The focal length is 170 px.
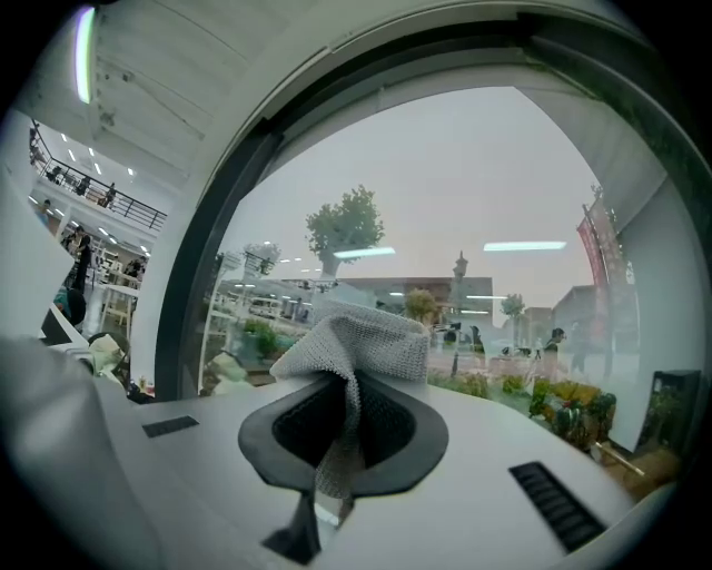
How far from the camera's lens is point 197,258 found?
719 mm
